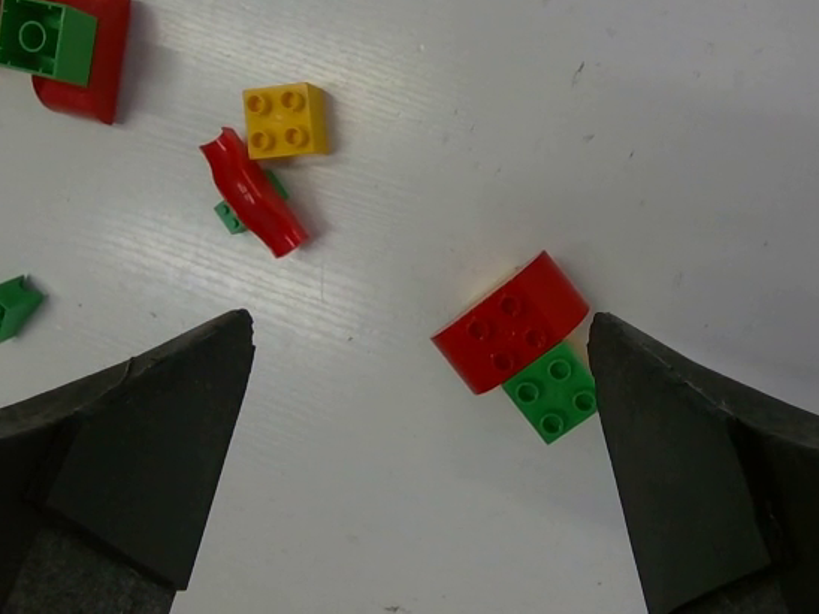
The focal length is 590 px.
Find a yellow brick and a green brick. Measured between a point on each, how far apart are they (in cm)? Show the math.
Yellow brick: pixel (286, 121), depth ≈ 26.1 cm
Green brick: pixel (552, 390), depth ≈ 23.6 cm
Gap across the image ≈ 16.1 cm
Depth gap = 26.1 - 23.6 = 2.5 cm
Total distance = √(gap across the image² + depth gap²) = √(16.1² + 2.5²) = 16.3 cm
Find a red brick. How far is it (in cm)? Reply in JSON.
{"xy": [510, 323], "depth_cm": 23.6}
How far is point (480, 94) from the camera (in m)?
0.265
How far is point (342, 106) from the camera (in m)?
0.275
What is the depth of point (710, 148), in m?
0.253
